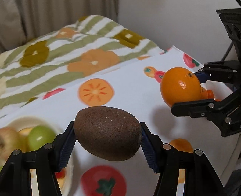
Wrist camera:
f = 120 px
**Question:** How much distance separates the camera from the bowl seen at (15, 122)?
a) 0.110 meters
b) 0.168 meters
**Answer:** b)

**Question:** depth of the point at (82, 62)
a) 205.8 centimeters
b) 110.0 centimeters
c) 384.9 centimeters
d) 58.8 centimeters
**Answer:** d)

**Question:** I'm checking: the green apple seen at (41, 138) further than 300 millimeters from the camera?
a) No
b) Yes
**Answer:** a)

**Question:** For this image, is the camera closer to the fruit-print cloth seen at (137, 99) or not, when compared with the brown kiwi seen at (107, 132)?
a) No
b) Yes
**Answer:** a)

